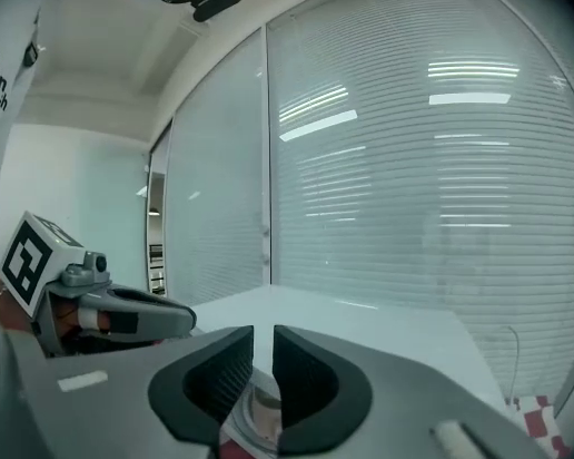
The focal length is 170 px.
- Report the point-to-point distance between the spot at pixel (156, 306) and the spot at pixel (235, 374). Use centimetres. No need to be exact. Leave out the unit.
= 9
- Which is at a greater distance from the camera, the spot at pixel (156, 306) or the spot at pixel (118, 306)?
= spot at pixel (156, 306)
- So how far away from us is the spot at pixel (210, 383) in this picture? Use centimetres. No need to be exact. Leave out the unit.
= 5
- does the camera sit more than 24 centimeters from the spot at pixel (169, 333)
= no
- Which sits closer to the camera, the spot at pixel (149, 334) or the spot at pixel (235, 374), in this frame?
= spot at pixel (235, 374)
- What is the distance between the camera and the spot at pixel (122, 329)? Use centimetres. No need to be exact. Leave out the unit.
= 8
